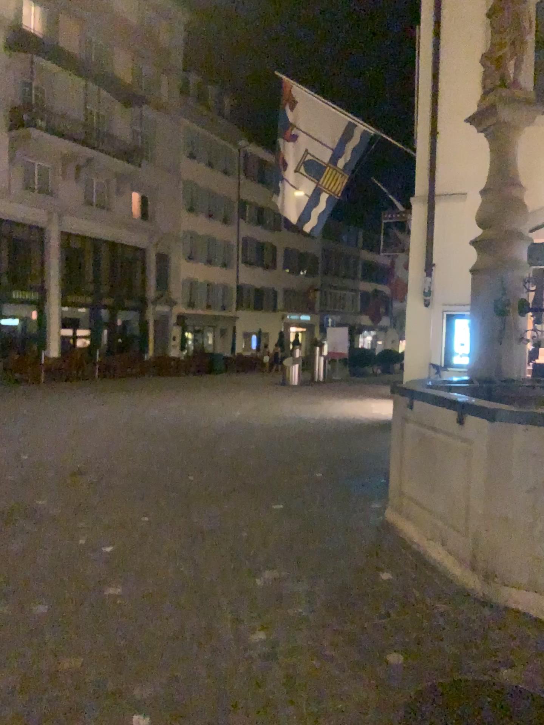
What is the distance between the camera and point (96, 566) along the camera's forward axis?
3.99 metres

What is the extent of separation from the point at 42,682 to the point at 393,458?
297 cm

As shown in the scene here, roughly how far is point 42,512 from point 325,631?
104 inches

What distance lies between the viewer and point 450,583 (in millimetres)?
3686

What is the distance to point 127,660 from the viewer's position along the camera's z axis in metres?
2.92

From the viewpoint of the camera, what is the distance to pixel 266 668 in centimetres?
289

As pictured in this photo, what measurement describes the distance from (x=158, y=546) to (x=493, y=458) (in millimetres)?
2348

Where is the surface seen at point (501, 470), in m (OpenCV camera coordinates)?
(1.30, 0.65, 3.44)

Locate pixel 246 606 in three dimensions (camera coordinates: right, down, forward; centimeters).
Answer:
(-14, 144, 347)

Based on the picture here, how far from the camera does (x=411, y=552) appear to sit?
4180mm

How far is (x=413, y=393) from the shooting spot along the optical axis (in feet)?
14.9

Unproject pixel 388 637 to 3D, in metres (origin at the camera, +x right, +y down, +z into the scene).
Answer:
(0.60, 1.45, 3.12)

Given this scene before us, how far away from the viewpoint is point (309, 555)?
4.14 metres

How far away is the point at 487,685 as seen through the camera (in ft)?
8.85

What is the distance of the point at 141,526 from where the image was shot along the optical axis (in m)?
4.62
